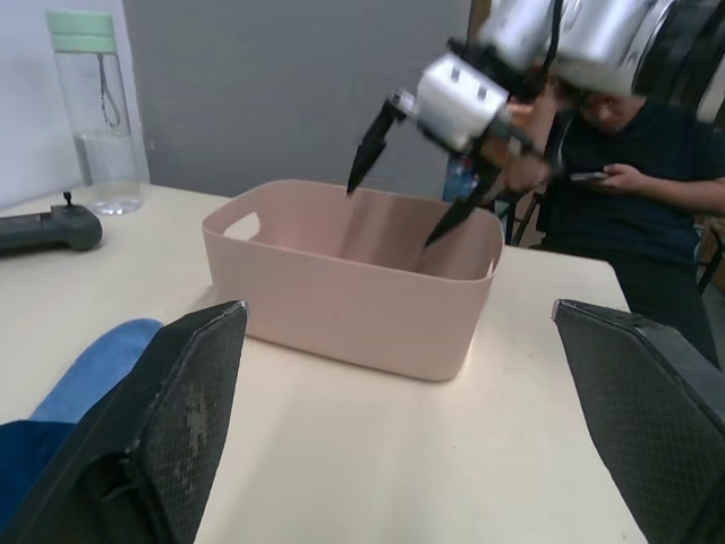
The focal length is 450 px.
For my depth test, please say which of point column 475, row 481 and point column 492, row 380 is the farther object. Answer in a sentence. Of point column 475, row 481 and point column 492, row 380, the more distant from the viewpoint is point column 492, row 380.
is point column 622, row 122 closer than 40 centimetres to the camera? nope
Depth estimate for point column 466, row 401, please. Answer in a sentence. From where the picture was taken, point column 466, row 401 is about 32.6 centimetres away.
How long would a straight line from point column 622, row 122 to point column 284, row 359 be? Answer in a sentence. The distance from point column 622, row 122 to point column 284, row 359 is 97.3 centimetres.
